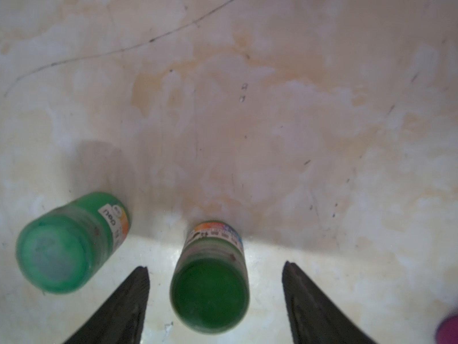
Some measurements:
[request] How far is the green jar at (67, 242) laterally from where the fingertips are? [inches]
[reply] Approximately 2.3 in left.
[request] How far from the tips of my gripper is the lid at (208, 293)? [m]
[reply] I'd put it at 0.021 m.
